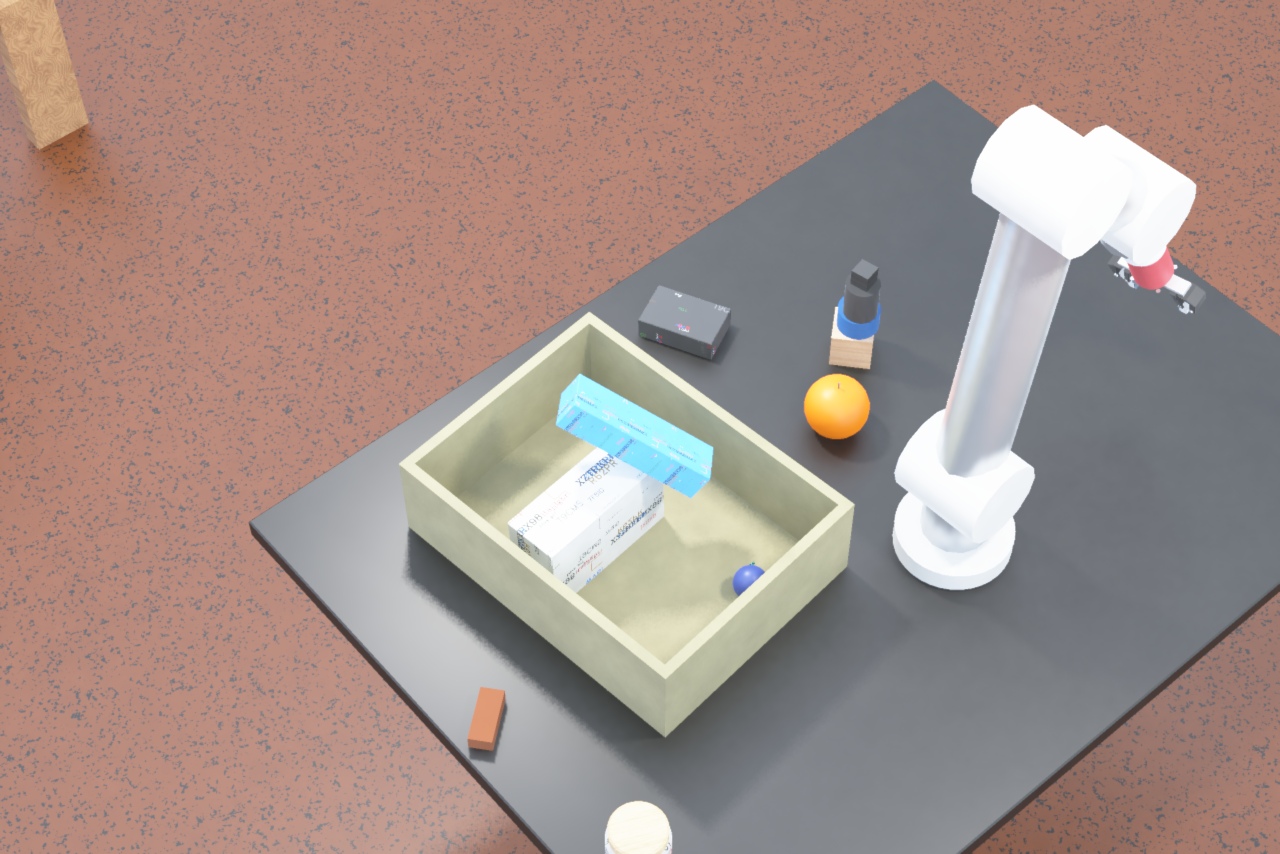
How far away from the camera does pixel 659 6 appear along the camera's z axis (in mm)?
4085

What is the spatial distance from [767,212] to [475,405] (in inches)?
21.47

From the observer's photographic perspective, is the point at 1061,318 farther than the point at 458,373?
No

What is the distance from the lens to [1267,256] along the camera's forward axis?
3.701 m

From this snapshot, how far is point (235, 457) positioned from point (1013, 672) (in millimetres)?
1497

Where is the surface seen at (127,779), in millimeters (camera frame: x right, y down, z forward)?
(-722, 496, 3116)

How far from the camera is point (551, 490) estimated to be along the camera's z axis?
2424mm

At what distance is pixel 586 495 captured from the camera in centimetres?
241.9

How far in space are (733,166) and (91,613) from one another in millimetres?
1337

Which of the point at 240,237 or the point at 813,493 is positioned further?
the point at 240,237

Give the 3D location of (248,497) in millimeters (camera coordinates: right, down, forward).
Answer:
(-604, 109, 3412)

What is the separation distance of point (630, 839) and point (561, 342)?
647 mm

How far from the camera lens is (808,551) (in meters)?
2.367

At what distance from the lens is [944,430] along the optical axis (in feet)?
7.679

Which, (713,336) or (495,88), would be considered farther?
(495,88)

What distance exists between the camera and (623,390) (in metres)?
2.591

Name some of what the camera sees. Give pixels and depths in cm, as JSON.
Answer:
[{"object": "box", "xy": [588, 518], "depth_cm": 240.0}]

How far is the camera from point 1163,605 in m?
2.454
